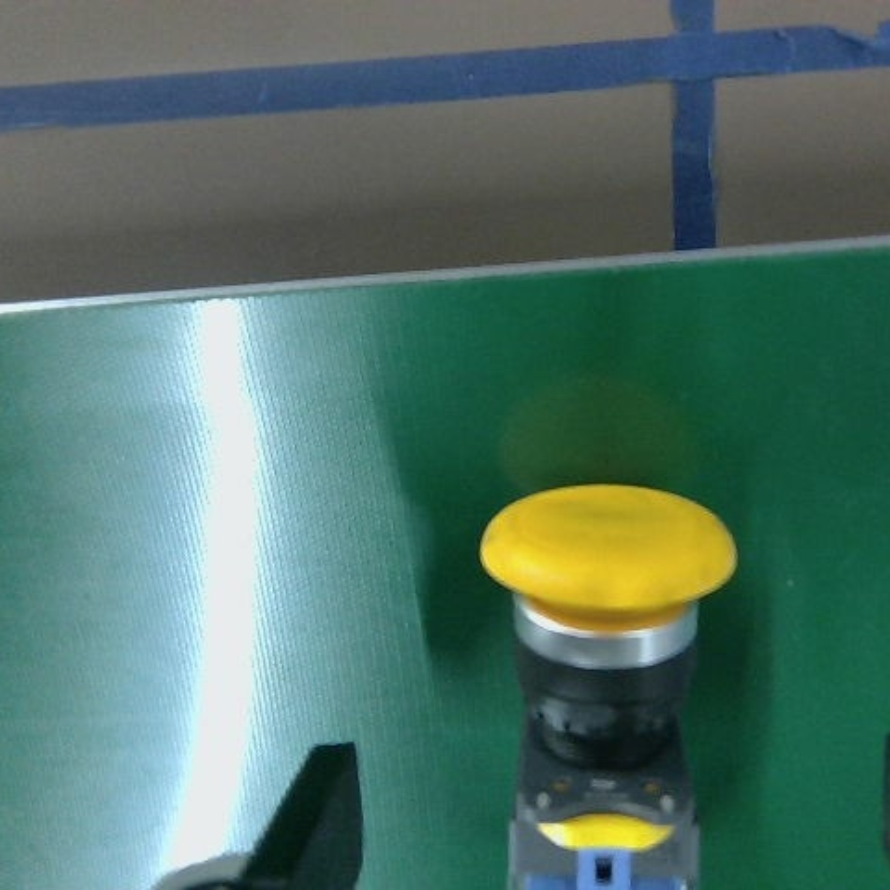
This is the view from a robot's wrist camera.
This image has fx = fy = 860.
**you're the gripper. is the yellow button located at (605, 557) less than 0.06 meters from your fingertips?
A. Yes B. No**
A

